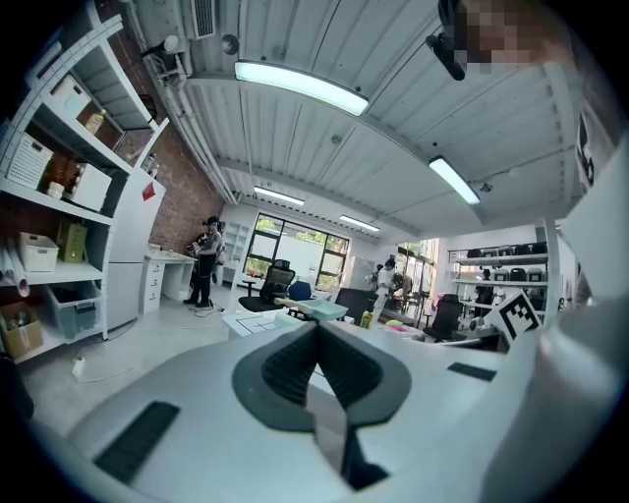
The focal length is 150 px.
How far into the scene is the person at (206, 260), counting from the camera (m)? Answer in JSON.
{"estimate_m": 2.029}
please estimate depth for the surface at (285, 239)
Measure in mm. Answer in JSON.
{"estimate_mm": 4609}
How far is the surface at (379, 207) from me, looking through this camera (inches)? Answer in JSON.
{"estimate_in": 134.0}
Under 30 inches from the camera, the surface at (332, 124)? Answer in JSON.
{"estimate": false}
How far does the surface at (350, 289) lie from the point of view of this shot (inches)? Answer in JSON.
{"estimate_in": 58.3}
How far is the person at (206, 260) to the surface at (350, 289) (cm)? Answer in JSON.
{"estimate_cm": 214.7}
